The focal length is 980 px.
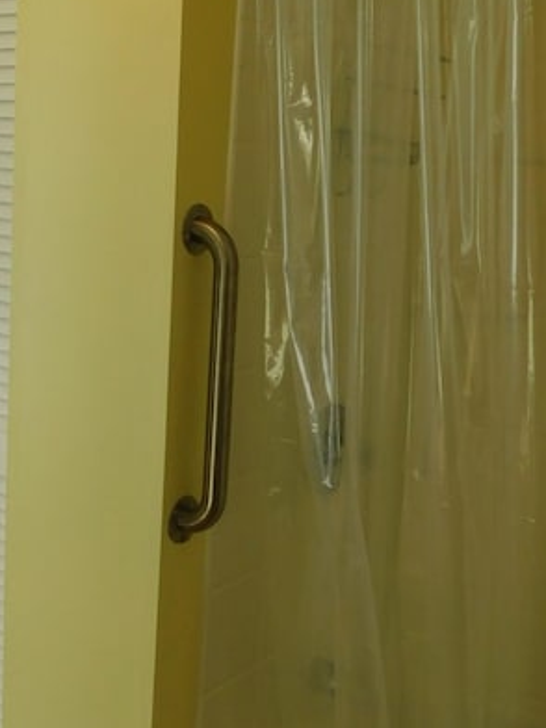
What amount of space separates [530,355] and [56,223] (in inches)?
28.5

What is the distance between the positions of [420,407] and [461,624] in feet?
1.04

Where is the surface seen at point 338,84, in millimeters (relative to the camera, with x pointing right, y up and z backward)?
(93, 400, -1398)

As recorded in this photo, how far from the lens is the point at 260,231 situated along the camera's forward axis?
1.51 meters

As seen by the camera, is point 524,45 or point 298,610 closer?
point 524,45

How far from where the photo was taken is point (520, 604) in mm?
1429

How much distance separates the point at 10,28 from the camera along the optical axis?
5.09ft

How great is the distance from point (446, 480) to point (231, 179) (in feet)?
1.74

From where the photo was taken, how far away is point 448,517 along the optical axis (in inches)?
55.8

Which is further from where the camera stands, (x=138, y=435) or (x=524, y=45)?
(x=138, y=435)

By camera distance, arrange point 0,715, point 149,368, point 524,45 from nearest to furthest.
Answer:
point 524,45 < point 149,368 < point 0,715

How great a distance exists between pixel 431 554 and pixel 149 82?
2.55 feet

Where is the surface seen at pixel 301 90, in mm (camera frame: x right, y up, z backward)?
(41, 400, -1419)

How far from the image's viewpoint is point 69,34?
4.71ft

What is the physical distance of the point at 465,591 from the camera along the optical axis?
1439 mm

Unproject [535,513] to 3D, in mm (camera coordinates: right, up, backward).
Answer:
(345, -196, -1383)

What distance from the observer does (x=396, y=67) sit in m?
1.37

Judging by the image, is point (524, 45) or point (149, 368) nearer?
point (524, 45)

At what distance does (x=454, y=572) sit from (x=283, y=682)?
40 centimetres

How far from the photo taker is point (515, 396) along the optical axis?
134 centimetres

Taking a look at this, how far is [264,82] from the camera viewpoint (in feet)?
4.76

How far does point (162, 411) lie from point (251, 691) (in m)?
0.62

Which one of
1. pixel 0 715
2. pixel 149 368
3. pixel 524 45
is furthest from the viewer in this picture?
pixel 0 715
